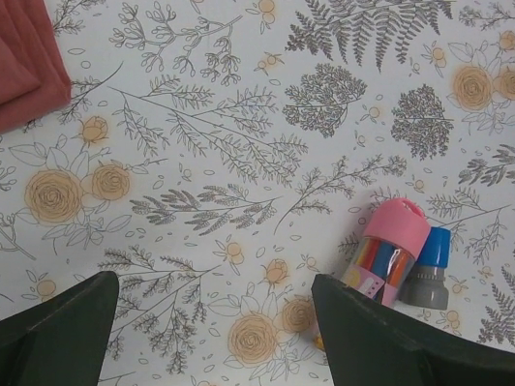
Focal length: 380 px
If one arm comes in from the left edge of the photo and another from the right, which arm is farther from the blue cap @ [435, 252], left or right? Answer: Left
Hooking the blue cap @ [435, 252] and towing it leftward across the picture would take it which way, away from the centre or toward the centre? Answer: Toward the centre
